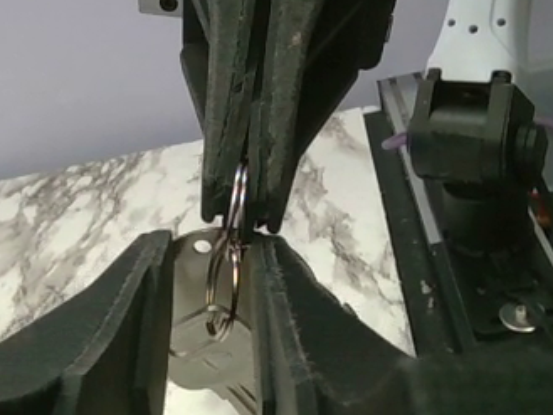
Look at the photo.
[request] Find the depth of pixel (120, 110). Use cm. Roughly is fine.
[reply] 81
[request] Camera distance of pixel (222, 261)? Use cm. Roughly is fine.
[reply] 14
[request] Depth comparison between pixel (269, 224) and pixel (350, 39): which is farther?
[reply] pixel (350, 39)
[request] depth from camera for pixel (458, 123)
Use cm. Roughly is fine.
[reply] 45
[request] Where along the depth axis is pixel (298, 78), counting from the camera? Use cm. Roughly is fine.
[reply] 14
[request] how far apart pixel (350, 39) and pixel (222, 261)
Use cm. Roughly is fine.
[reply] 8
[request] What's the z-distance of pixel (66, 162) from the camera? Use cm. Roughly is fine.
[reply] 85
